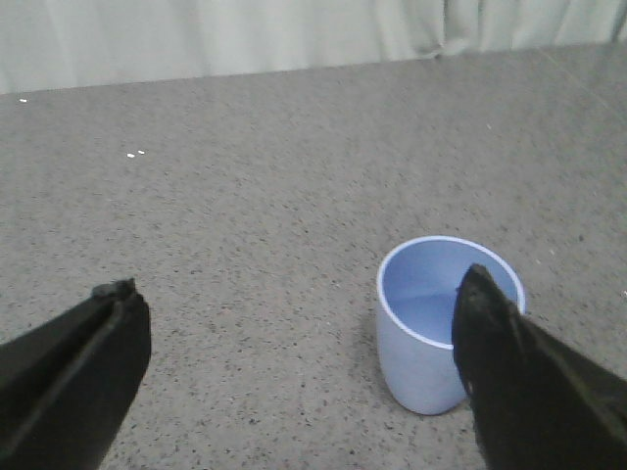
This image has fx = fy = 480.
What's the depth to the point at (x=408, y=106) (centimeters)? I'd say 61.1 cm.
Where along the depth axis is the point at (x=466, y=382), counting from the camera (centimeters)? Looks like 10.1 cm.
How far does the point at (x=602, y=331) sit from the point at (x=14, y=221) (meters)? It's about 0.525 m.
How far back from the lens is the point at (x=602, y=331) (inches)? The depth is 14.3 in.
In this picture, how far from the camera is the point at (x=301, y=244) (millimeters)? Looks like 439 mm.
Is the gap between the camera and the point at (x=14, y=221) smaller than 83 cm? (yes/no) Yes.
